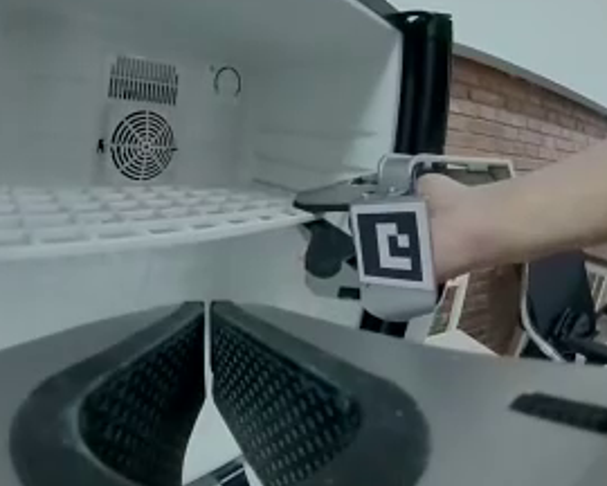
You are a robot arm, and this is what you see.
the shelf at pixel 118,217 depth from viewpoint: 22.4 cm
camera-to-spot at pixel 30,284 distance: 29.5 cm
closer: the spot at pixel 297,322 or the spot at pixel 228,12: the spot at pixel 297,322
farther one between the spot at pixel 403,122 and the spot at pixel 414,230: the spot at pixel 403,122
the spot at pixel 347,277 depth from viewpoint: 28.4 cm
